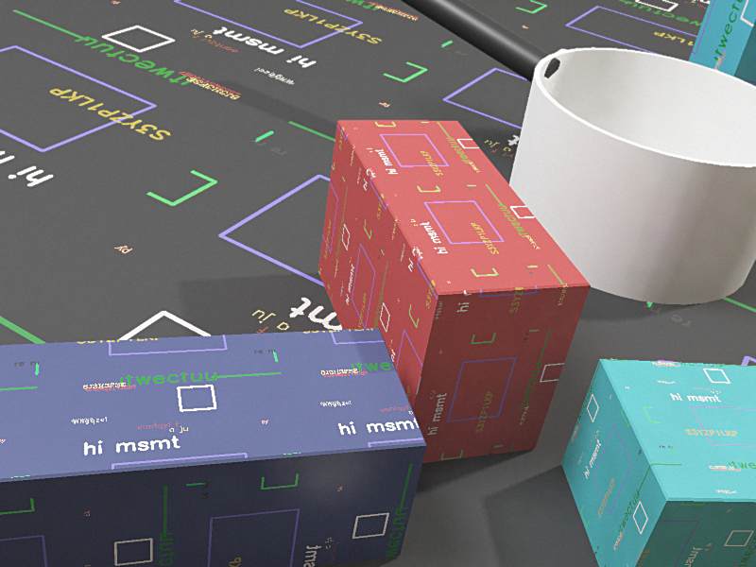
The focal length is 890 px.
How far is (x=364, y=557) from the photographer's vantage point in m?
0.349

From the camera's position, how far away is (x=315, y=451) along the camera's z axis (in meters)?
0.309

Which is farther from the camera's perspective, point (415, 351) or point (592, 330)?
point (592, 330)

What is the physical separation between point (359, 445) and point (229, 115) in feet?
1.327

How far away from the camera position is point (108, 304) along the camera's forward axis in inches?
18.06

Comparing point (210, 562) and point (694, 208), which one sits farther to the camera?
point (694, 208)

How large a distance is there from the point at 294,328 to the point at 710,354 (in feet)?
0.762

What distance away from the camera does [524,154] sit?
0.560 meters

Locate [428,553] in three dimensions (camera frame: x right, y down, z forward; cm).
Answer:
(2.0, 10.8, 35.9)

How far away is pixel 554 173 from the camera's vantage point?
528 mm

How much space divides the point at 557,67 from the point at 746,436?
1.047ft

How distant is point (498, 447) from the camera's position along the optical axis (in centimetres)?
40.7

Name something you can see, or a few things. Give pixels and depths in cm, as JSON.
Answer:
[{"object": "pot", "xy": [624, 186], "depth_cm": 49.9}]

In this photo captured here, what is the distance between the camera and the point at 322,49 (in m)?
0.799

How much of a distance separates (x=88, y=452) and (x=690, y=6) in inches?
40.11

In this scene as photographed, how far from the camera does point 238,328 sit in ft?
1.504

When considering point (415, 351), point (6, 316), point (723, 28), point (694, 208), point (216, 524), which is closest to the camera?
point (216, 524)

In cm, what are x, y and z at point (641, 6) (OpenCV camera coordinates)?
(31.4, -33.1, 106.8)
